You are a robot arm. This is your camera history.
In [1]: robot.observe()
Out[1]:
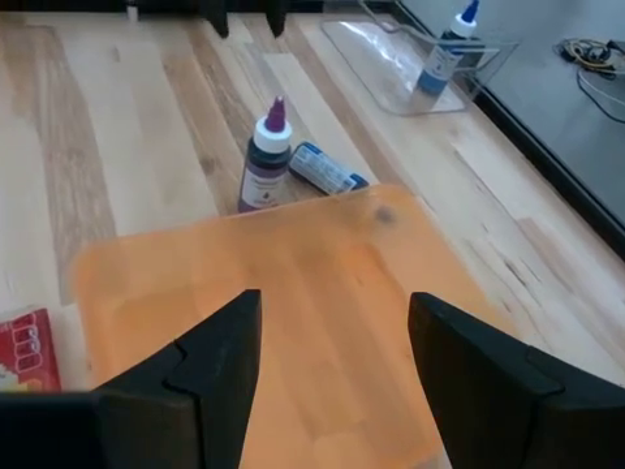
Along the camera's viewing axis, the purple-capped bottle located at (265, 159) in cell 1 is 13 in out.
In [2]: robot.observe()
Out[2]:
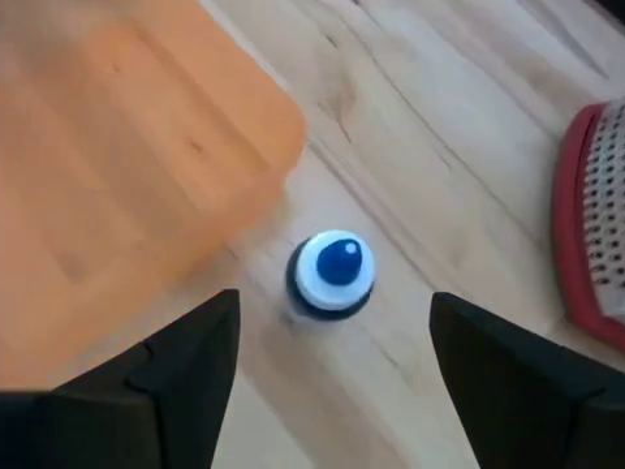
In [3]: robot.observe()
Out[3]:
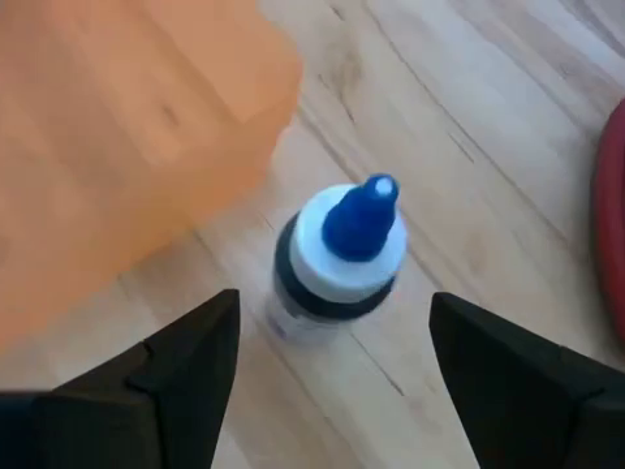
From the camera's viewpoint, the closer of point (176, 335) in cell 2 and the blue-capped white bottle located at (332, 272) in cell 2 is point (176, 335) in cell 2.
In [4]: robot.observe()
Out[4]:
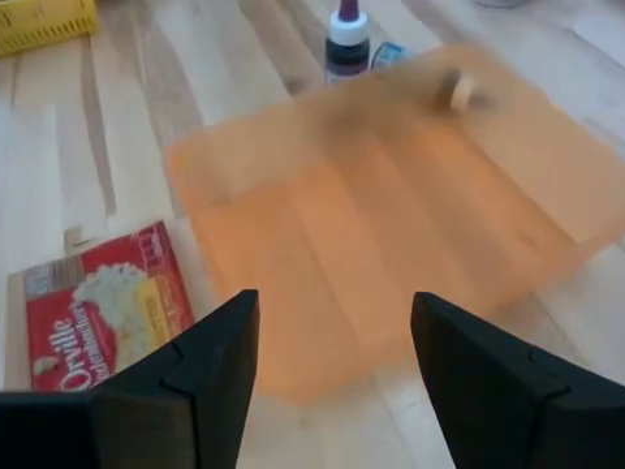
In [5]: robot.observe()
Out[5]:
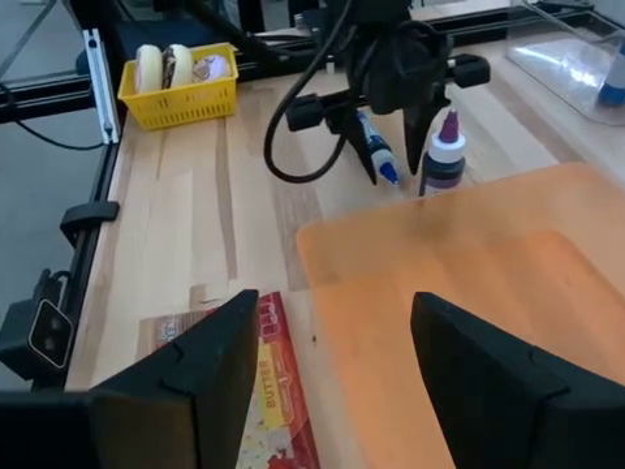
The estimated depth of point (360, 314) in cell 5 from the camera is 14 in.
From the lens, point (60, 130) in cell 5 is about 88 in away.
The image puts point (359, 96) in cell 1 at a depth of 21 in.
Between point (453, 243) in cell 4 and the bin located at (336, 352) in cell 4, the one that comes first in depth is the bin located at (336, 352) in cell 4.
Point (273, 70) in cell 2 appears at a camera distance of 11 in.
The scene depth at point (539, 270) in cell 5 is 14 in.
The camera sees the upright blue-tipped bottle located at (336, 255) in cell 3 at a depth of 4 in.
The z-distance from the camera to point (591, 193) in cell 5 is 14 in.
